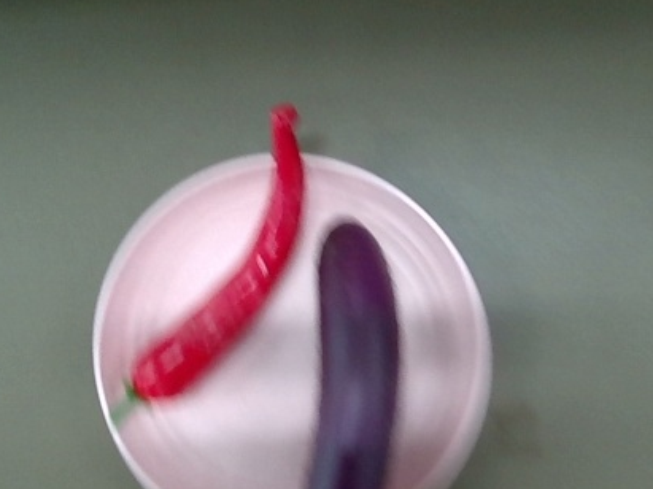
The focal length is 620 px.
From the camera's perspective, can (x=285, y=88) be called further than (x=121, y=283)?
Yes

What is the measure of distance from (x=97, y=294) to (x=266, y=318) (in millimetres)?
96

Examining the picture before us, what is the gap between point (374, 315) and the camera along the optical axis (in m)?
0.273

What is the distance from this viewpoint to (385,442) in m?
0.262

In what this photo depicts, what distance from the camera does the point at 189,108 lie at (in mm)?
345

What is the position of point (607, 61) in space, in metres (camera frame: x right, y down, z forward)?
(0.147, -0.096, 0.324)

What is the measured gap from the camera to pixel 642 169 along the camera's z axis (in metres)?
0.318

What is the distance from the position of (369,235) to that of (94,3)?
20.3cm

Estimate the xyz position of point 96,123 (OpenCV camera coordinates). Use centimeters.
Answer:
(-12.6, -6.6, 35.0)

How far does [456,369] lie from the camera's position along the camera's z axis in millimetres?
304

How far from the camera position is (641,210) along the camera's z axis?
31.7 centimetres

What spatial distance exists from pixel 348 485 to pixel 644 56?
263mm

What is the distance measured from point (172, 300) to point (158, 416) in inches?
2.43

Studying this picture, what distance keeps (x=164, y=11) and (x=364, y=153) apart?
13.5 centimetres

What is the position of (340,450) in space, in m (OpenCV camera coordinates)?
(0.006, 0.088, 0.257)

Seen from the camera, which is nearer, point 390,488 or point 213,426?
point 390,488

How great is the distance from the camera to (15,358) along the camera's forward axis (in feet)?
1.134

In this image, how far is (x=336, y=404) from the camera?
0.863ft

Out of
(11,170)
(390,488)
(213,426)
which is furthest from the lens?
(11,170)

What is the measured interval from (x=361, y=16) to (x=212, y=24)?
8.1 cm

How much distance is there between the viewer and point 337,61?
33.9cm

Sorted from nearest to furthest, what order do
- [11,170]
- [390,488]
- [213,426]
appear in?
[390,488]
[213,426]
[11,170]

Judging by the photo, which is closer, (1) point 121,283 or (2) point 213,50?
(1) point 121,283
